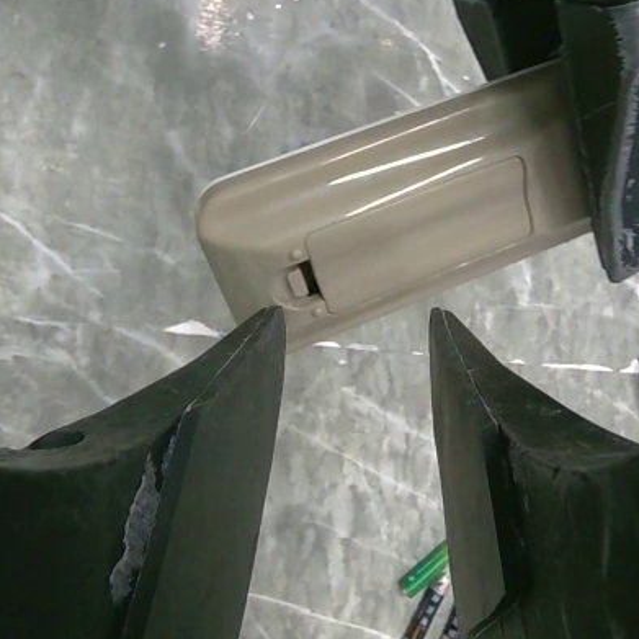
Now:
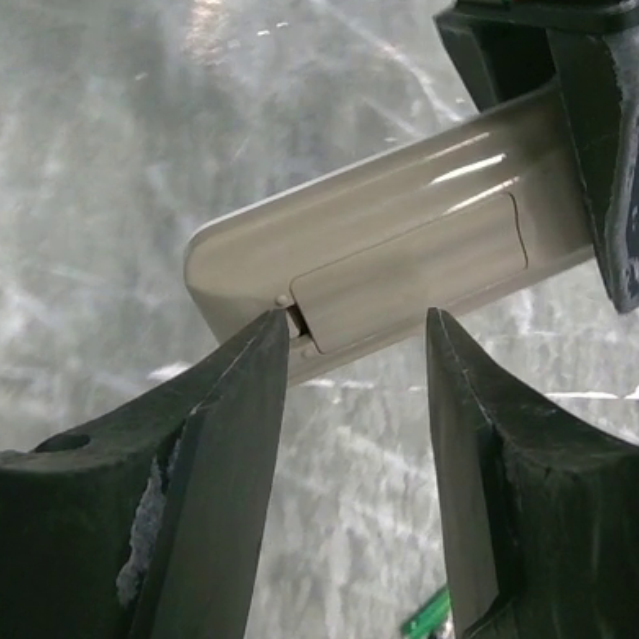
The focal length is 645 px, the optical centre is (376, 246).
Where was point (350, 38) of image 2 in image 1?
[362, 13]
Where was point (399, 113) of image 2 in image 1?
[408, 88]
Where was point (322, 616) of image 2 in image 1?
[325, 566]
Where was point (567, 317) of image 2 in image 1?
[566, 291]
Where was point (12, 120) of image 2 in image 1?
[42, 82]
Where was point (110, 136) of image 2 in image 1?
[133, 100]
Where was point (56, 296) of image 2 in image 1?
[80, 251]
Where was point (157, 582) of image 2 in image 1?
on the gripper
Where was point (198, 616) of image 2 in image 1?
on the gripper
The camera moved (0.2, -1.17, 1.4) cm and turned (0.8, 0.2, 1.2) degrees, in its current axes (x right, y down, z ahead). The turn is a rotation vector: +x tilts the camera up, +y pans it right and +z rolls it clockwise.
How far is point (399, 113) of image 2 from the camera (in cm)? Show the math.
In image 1: (408, 88)
Lens distortion: small
With the camera's turn undone = (408, 88) rotated by (-0.8, -0.2, -1.2) degrees = (402, 97)
Shift in y = 97 - 113 = -16 px
Pixels from centre = 97 - 246 = -149 px
Depth = (focal length × move down - pixels from centre × move ahead) / shift = (645 × (-1.17) - (-149) × 1.4) / (-16) = (-754.65 - (-208.6)) / (-16) = -546.05 / (-16) = 34.1 cm
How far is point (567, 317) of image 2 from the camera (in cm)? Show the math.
In image 1: (566, 291)
Lens distortion: small
With the camera's turn undone = (566, 291) rotated by (-0.8, -0.2, -1.2) degrees = (565, 296)
Shift in y = 296 - 317 = -21 px
Pixels from centre = 296 - 246 = 50 px
Depth = (focal length × move down - pixels from centre × move ahead) / shift = (645 × (-1.17) - 50 × 1.4) / (-21) = (-754.65 - 70) / (-21) = -824.65 / (-21) = 39.3 cm
